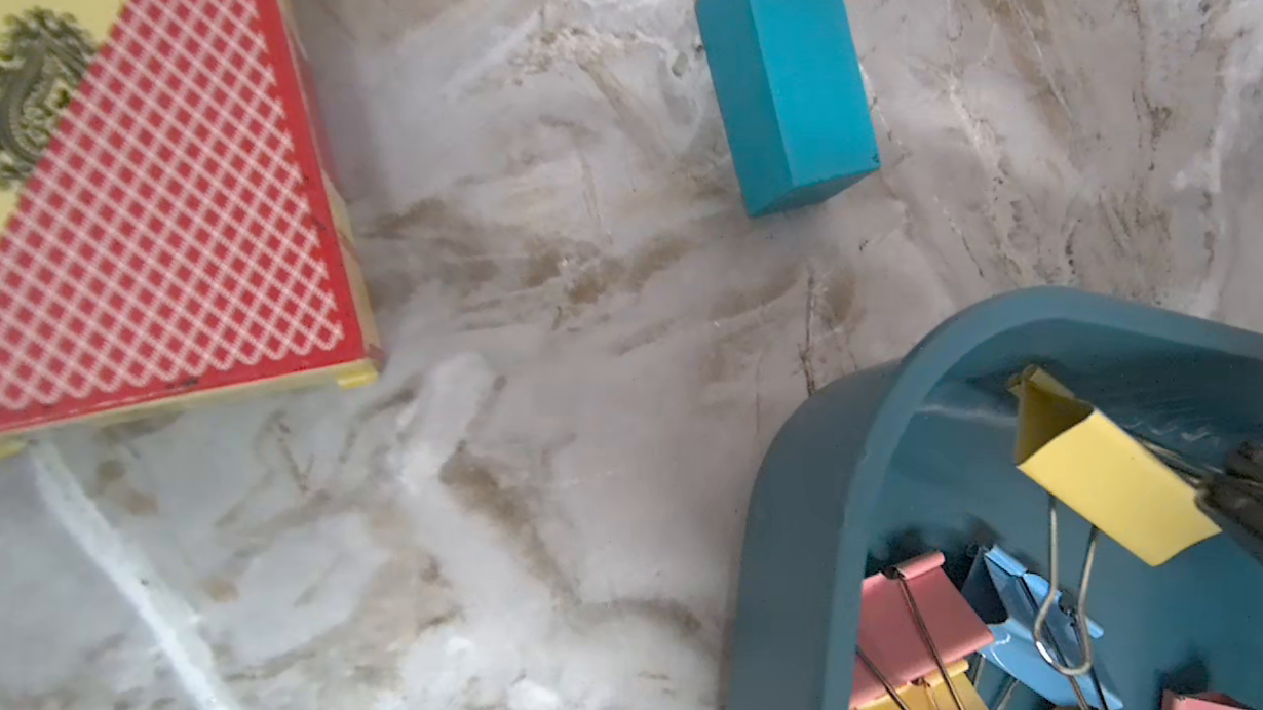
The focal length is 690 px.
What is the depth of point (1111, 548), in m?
0.222
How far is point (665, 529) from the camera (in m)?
0.167
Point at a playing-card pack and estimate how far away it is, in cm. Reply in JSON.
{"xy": [34, 58], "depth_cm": 10.7}
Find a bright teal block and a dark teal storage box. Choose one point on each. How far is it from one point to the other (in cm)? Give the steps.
Bright teal block: pixel (773, 3), depth: about 15.0 cm
Dark teal storage box: pixel (883, 447), depth: about 11.3 cm
Offset across the image: about 9.1 cm
Depth offset = 15.0 - 11.3 = 3.7 cm
Straight-line distance = sqrt(offset across the image^2 + depth offset^2) = sqrt(9.1^2 + 3.7^2) = 9.8 cm
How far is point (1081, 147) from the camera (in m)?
0.220
